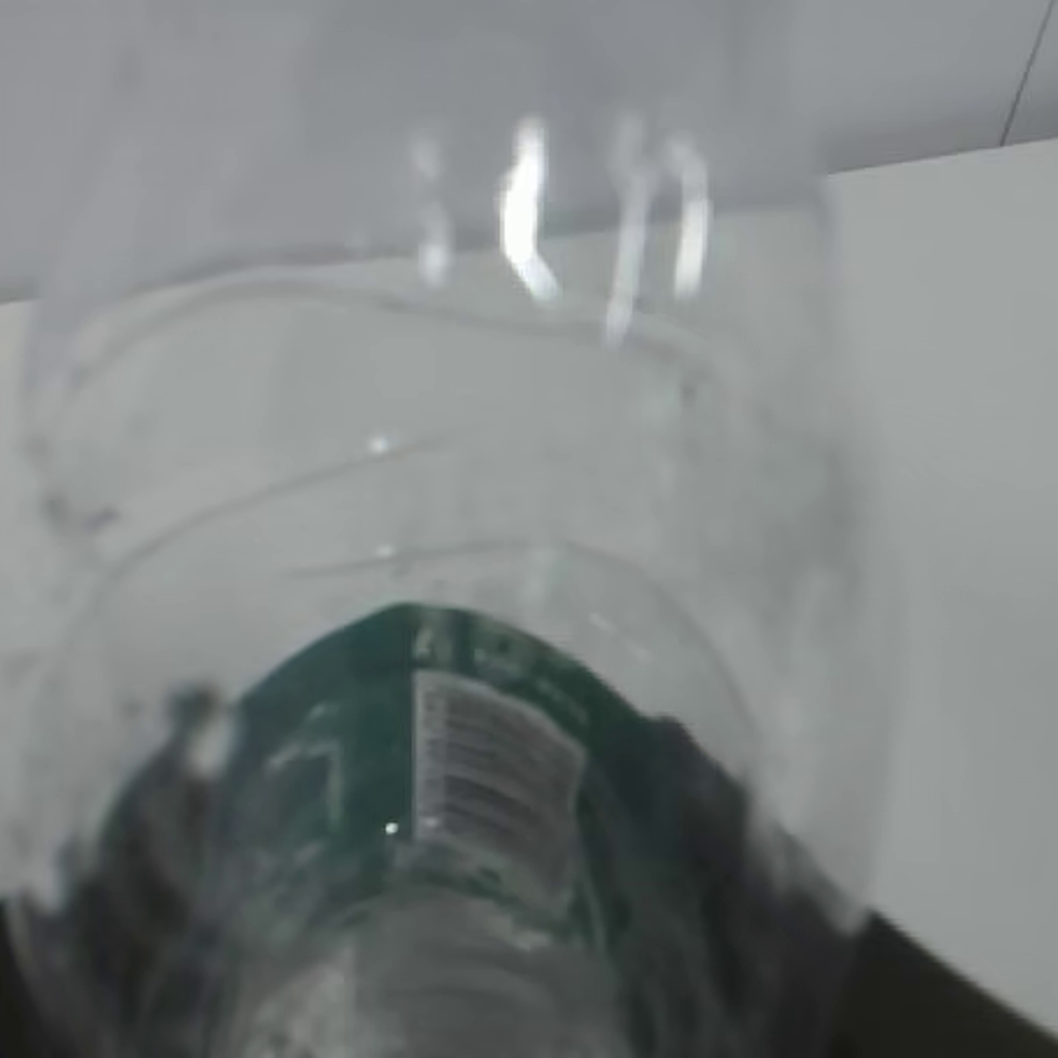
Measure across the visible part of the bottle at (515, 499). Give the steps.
Real span ≈ 19.2 cm
Endpoints: (5, 499), (870, 499)
Apparent span = 870 − 5 = 865 px
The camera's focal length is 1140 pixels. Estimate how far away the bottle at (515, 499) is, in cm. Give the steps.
Depth = focal length × real span / apparent span = 1140 × 19.2 / 865 = 25.3 cm
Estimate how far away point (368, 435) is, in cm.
26.9
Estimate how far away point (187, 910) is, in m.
0.092
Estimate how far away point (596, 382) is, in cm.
29.5
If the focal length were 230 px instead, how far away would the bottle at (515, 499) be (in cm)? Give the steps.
Depth = focal length × real span / apparent span = 230 × 19.2 / 865 = 5.1 cm
